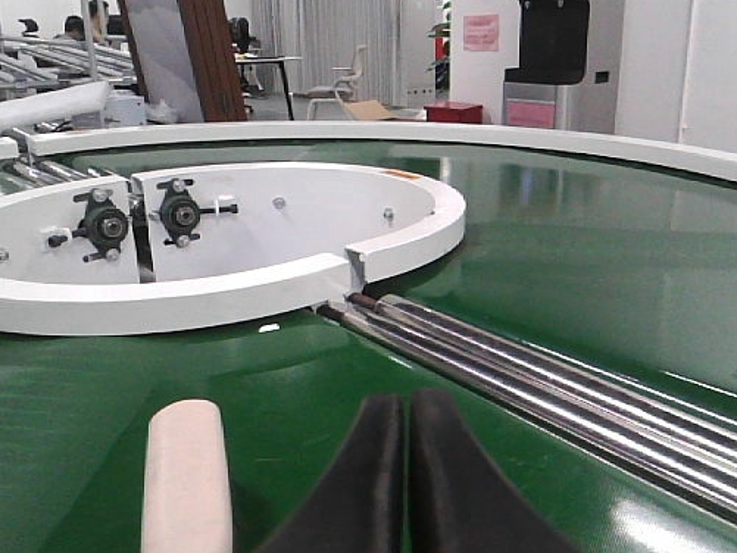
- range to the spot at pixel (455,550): 7.3cm
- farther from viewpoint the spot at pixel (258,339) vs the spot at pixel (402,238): the spot at pixel (402,238)
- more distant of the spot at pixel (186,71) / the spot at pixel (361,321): the spot at pixel (186,71)
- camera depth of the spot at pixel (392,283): 75.4cm
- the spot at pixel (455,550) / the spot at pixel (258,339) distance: 55.6cm
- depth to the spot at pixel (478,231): 93.1cm
